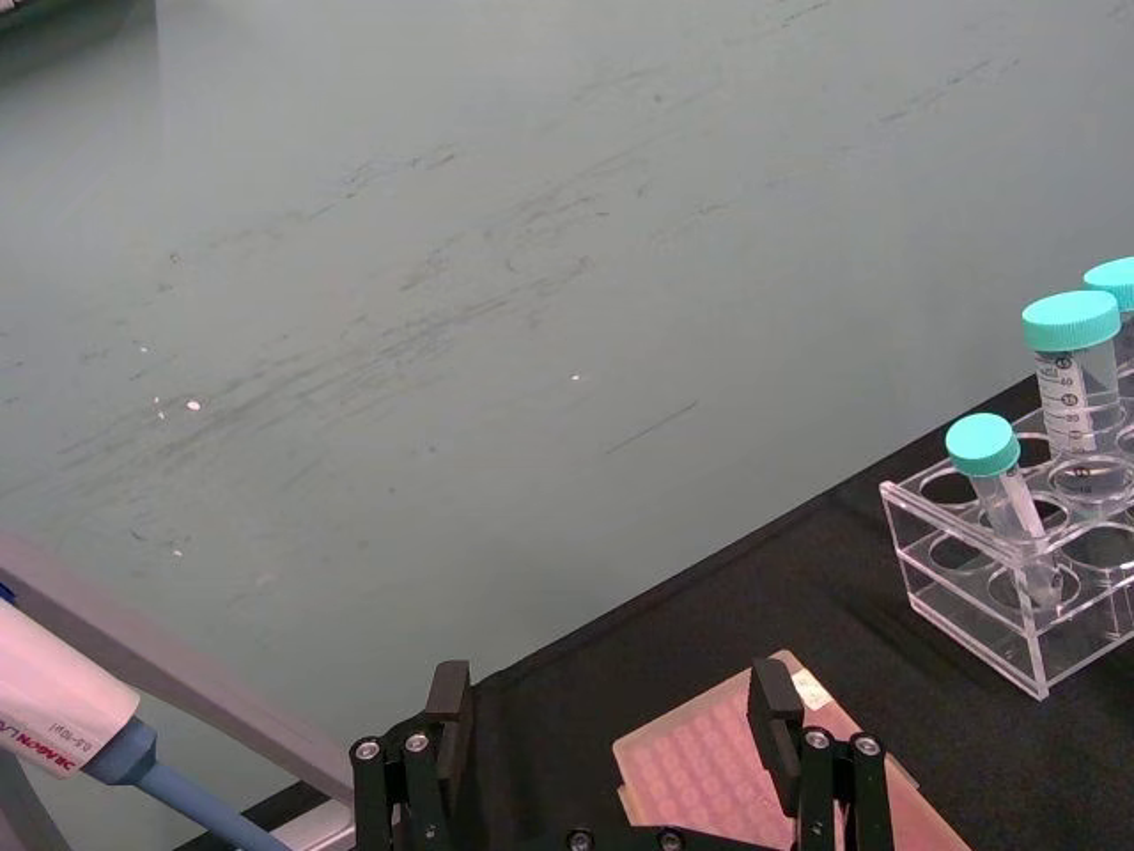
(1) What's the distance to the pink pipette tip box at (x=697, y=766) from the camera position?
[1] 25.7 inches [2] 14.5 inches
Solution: 2
